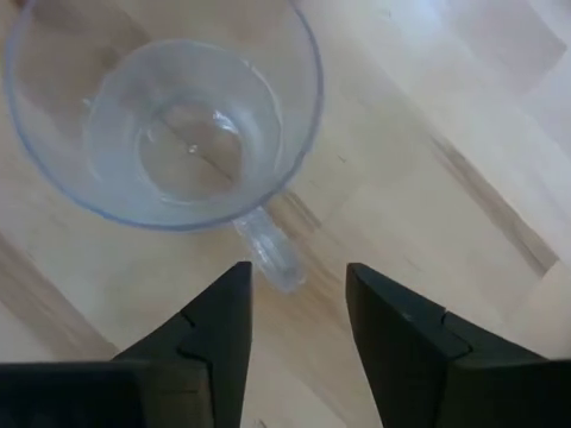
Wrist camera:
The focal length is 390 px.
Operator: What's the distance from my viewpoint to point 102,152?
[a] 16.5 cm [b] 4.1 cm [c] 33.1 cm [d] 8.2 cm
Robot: a
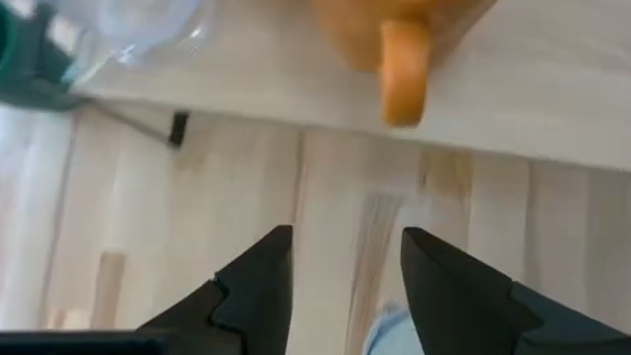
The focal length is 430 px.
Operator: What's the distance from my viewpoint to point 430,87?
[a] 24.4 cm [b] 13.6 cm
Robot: a
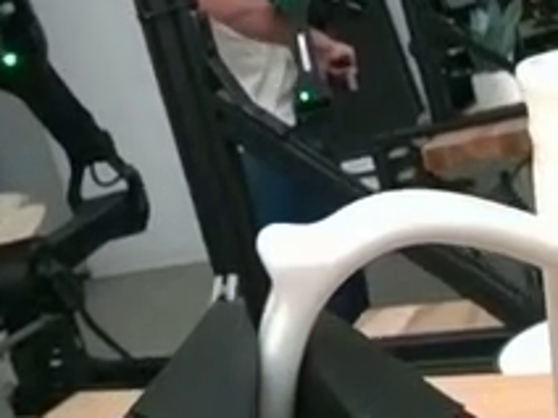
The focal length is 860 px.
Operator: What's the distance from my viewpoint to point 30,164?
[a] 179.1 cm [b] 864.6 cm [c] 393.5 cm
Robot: c
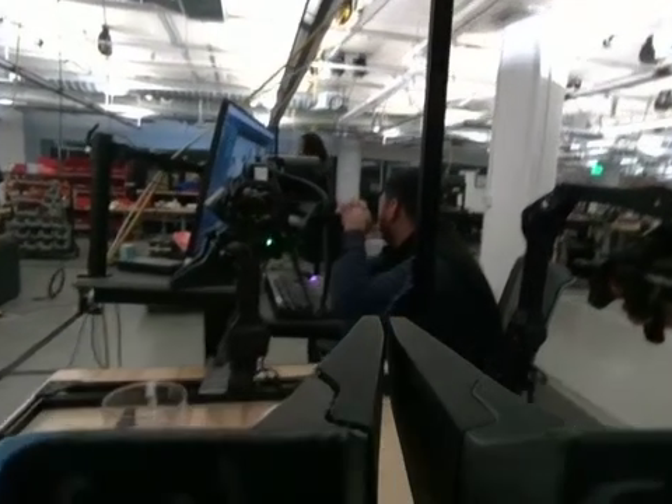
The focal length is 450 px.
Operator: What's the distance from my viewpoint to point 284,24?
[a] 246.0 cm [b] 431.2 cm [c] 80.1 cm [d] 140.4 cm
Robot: b
